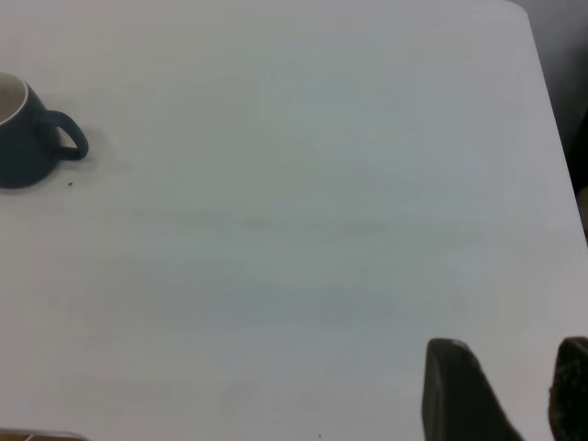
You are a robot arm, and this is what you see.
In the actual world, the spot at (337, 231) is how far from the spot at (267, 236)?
approx. 68 millimetres
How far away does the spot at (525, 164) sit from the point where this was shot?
approx. 589 millimetres
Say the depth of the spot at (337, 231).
approx. 545 millimetres
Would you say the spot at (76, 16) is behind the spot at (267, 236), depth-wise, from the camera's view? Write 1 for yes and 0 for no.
1
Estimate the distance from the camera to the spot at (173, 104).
approx. 635 millimetres
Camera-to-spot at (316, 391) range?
approx. 462 millimetres
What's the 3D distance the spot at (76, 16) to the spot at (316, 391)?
approx. 556 millimetres
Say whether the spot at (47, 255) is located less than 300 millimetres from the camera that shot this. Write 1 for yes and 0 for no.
0
